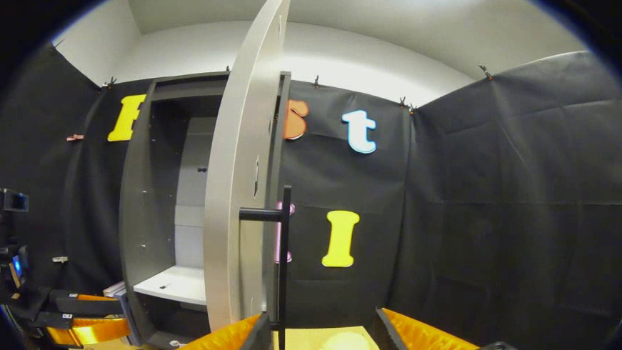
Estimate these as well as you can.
Q: If I'm looking through this camera, how far away is the spot at pixel (x=477, y=252)? Roughly is fine. Tell me briefly.
A: It's 0.64 m away.
Q: If I'm looking through this camera, how far away is the spot at pixel (x=221, y=82)? Roughly is fine. Tell me briefly.
A: It's 0.55 m away.
Q: If I'm looking through this camera, how far away is the spot at pixel (x=293, y=215)? Roughly is fine. Tell me briefly.
A: It's 0.96 m away.
Q: If I'm looking through this camera, how far away is the spot at pixel (x=301, y=316)? Roughly is fine. Tell me briefly.
A: It's 0.89 m away.
Q: If I'm looking through this camera, how far away is the spot at pixel (x=166, y=101)? Roughly is fine. Tell me briefly.
A: It's 0.54 m away.
Q: If I'm looking through this camera, how far away is the spot at pixel (x=427, y=150)? Roughly is fine. Tell me briefly.
A: It's 1.04 m away.
Q: Not the pixel distance, the real one: how far is the spot at pixel (x=221, y=82) from the spot at pixel (x=301, y=316)? Roughly is fine. Tell me briefly.
A: approx 1.12 m
Q: the spot at pixel (x=383, y=148) further than 0.5 m from cam
Write 1 for yes and 0 for no.
A: 1
